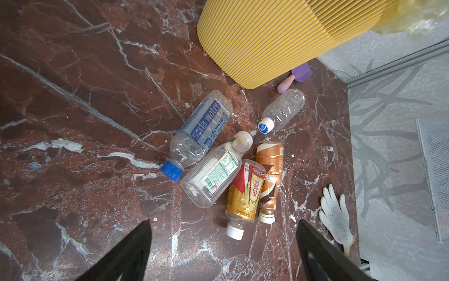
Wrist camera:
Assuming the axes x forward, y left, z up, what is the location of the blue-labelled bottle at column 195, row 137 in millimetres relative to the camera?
[253, 45, 4]
